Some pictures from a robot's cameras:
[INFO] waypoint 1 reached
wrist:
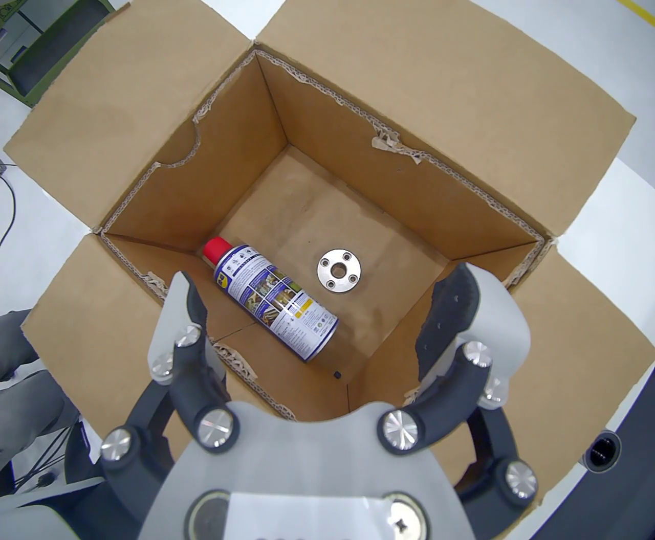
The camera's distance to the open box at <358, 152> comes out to 0.253 m.
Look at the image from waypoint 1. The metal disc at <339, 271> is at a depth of 0.330 m.
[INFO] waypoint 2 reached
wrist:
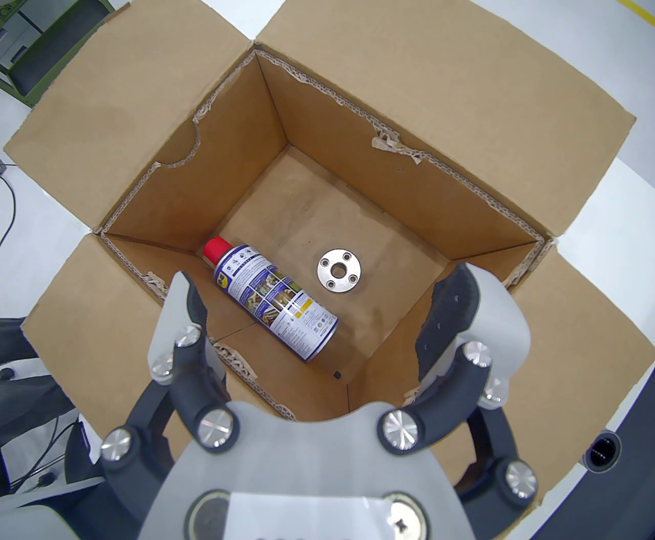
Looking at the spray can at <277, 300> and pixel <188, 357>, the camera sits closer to pixel <188, 357>.
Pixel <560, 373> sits 0.163 m from the camera.
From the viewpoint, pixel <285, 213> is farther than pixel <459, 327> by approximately 0.280 m.
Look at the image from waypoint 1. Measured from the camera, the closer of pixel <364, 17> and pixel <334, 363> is pixel <364, 17>.
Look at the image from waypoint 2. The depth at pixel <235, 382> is 0.183 m.
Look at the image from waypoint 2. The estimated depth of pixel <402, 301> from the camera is 0.326 m.
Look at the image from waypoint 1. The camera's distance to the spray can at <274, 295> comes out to 0.280 m.
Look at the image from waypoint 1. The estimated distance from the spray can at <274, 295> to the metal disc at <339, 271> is 0.096 m.
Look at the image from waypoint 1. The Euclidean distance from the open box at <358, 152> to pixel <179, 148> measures 0.176 m.
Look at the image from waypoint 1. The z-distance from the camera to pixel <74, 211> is 0.210 m.
